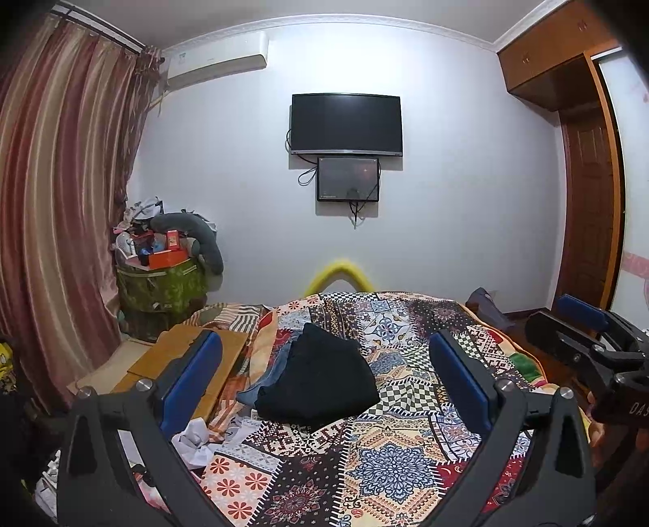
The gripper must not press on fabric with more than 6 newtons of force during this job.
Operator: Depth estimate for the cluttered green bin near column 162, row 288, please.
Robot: 1277 mm
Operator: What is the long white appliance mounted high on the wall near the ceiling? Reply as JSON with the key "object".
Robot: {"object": "air conditioner"}
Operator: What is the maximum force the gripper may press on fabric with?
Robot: The gripper may press with at most 6 newtons.
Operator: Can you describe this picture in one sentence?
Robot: Dark gripper arms with blue pads reach over a bed with a patchwork-style cover and folded dark clothing, in a room with pale walls, a wall-mounted screen and a striped curtain.
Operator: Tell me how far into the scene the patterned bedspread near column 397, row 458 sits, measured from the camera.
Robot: 287 mm
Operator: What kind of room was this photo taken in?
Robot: A cluttered bedroom
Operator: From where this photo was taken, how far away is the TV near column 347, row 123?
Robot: 1388 mm
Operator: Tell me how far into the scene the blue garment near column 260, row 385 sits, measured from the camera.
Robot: 540 mm
